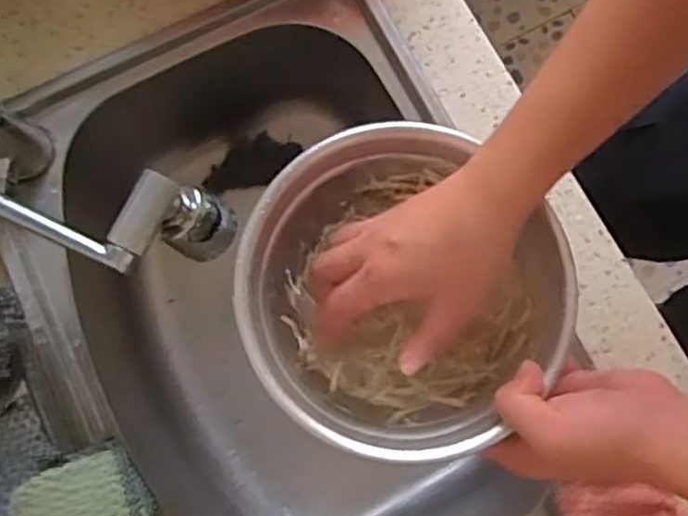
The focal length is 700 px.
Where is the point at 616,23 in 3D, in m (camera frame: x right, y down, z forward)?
(0.153, -0.132, 0.384)

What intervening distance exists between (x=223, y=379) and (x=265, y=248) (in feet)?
1.217

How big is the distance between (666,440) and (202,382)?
518 millimetres

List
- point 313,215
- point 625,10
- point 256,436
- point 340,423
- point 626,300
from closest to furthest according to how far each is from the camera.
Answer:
point 625,10, point 340,423, point 313,215, point 626,300, point 256,436

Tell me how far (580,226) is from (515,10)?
3.191 ft

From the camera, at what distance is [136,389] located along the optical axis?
2.469 ft

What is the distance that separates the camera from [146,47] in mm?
627

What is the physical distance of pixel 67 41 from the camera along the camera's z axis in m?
0.630

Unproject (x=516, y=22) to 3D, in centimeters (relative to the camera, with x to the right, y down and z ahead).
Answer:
(36.2, -49.5, 143.0)

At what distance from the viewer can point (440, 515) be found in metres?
0.724

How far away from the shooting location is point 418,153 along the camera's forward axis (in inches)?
19.23

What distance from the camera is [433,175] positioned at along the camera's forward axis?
0.498 meters

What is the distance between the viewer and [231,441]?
2.531 ft

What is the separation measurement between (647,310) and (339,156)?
308 millimetres

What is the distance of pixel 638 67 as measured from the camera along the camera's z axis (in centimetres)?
39.2

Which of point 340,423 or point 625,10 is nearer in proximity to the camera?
point 625,10

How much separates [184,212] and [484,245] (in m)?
0.205

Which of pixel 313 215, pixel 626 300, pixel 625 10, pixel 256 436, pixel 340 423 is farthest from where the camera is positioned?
pixel 256 436

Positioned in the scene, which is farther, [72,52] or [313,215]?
[72,52]

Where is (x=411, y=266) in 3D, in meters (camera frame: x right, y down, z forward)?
(0.040, 0.004, 0.417)

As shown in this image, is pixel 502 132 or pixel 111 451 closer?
pixel 502 132

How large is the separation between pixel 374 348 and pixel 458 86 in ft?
0.910

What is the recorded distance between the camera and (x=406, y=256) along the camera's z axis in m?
0.417
